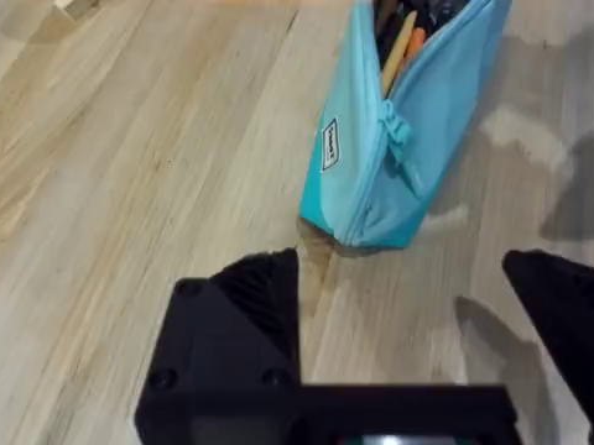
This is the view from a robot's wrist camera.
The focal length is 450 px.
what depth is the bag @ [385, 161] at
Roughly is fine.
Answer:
About 0.25m.
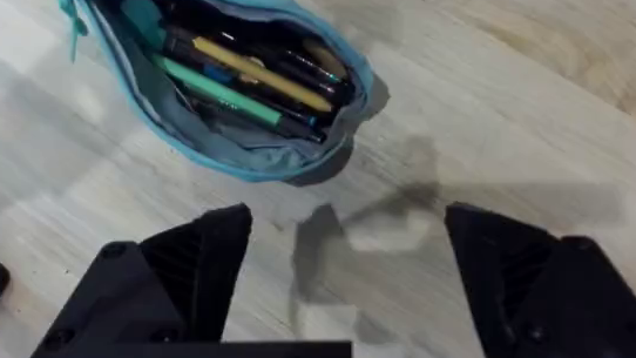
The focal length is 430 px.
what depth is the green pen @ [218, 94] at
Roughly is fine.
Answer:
About 0.32m.
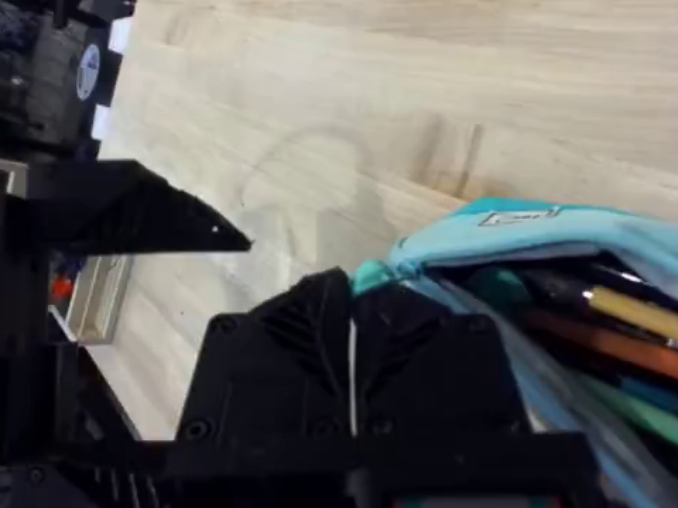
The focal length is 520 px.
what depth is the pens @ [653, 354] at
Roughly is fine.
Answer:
About 0.20m.
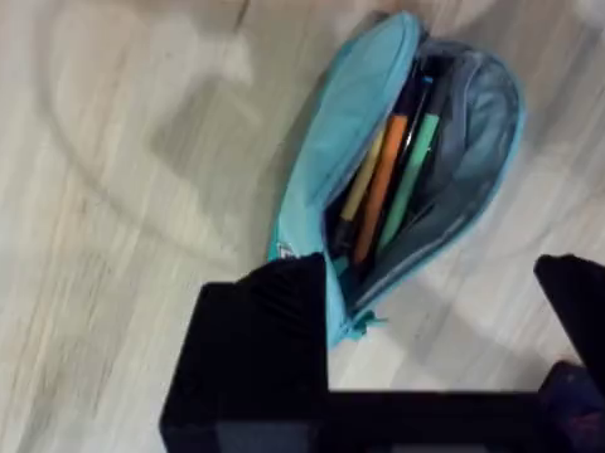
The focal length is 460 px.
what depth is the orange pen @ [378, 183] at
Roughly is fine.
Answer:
About 0.31m.
